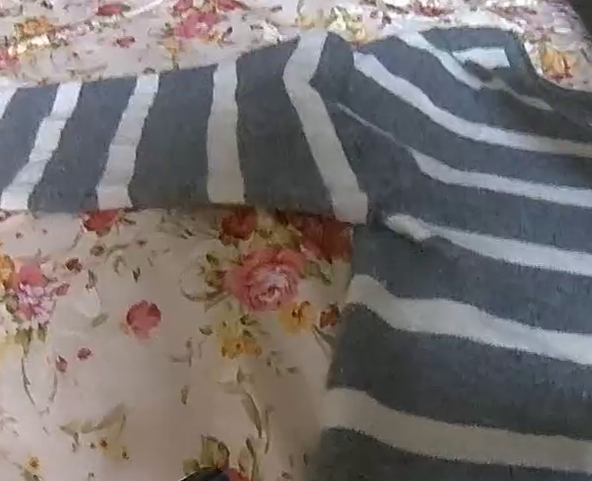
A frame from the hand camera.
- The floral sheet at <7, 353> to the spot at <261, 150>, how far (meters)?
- Approx. 0.116 m
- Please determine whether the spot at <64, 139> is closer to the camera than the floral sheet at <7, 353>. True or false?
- False
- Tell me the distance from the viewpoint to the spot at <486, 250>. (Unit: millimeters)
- Approx. 219 mm
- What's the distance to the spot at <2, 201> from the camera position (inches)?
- Approx. 10.0 in
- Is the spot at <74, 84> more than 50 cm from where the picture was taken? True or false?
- False
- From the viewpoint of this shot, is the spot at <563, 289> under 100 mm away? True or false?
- False
